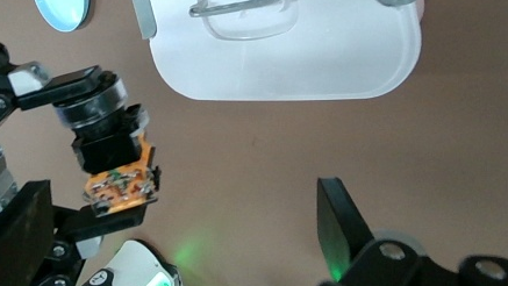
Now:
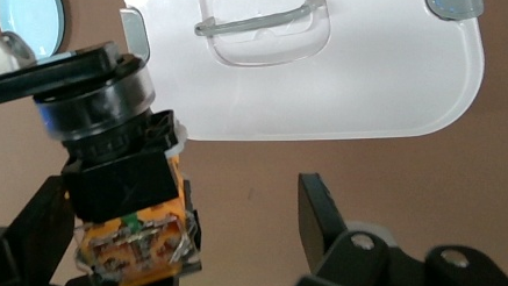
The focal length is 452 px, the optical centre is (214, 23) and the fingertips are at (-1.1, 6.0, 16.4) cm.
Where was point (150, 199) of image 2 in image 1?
[123, 161]
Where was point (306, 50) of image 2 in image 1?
[280, 27]
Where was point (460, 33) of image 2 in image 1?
[399, 16]
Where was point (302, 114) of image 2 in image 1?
[279, 80]
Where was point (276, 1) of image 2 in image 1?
out of view
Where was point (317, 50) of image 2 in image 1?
[289, 28]
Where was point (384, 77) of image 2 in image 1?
[341, 51]
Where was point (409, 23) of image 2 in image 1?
[359, 8]
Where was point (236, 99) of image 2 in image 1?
[227, 67]
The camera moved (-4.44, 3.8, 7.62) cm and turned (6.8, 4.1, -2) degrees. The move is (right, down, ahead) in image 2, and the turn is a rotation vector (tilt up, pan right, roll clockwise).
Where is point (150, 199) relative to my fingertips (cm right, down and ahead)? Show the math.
Match in image 1: (123, 161)
Lens distortion: small
Without the rotation = (123, 161) rotated by (-6.8, -4.1, 2) degrees = (78, 221)
Shift in x = 78 - 150 = -72 px
Pixels from centre = 78 - 214 = -136 px
Depth = (focal length × move right - pixels from centre × move ahead) / shift = (452 × (-4.44) - (-136) × 7.62) / (-72) = (-2006.88 - (-1036.32)) / (-72) = -970.56 / (-72) = 13.5 cm
Right of the camera = (x - centre x) × depth / focal length = (150 - 214) × 13.5 / 452 = -1.9 cm
Down from the camera = (y - centre y) × depth / focal length = (199 - 23) × 13.5 / 452 = 5.3 cm
From the fingertips = (right, down, depth) - fingertips = (-1.9, 5.3, 13.5) - (-1.1, 6.0, 16.4) = (-0.8, -0.7, -2.9) cm
Is that point where the fingertips would close? maybe
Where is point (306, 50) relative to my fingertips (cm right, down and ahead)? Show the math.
Match in image 1: (280, 27)
Lens distortion: small
Without the rotation = (280, 27) rotated by (-6.8, -4.1, 2) degrees = (247, 82)
Shift in x = 247 - 306 = -59 px
Pixels from centre = 247 - 214 = 33 px
Depth = (focal length × move right - pixels from centre × move ahead) / shift = (452 × (-4.44) - 33 × 7.62) / (-59) = (-2006.88 - 251.46) / (-59) = -2258.34 / (-59) = 38.3 cm
Right of the camera = (x - centre x) × depth / focal length = (306 - 214) × 38.3 / 452 = 7.8 cm
Down from the camera = (y - centre y) × depth / focal length = (50 - 23) × 38.3 / 452 = 2.3 cm
From the fingertips = (right, down, depth) - fingertips = (7.8, 2.3, 38.3) - (-1.1, 6.0, 16.4) = (8.9, -3.7, 21.9) cm
Is that point where the fingertips would close? no
